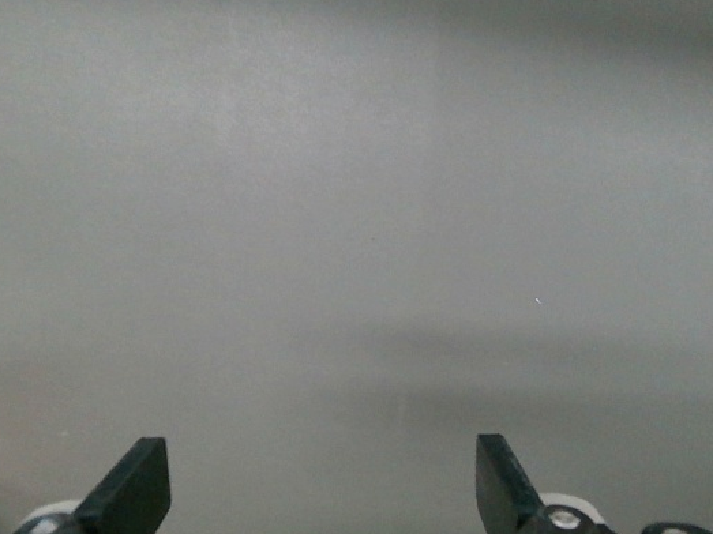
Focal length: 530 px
How far from the camera would you say the spot at (487,207) is?
56.0 centimetres
What's the length of the vector from the spot at (285,255) to the spot at (416,506)?
32.5 centimetres
What depth does the camera see the spot at (501,527) at?
12.6 centimetres
depth from camera for the spot at (383,354)
58.0 centimetres
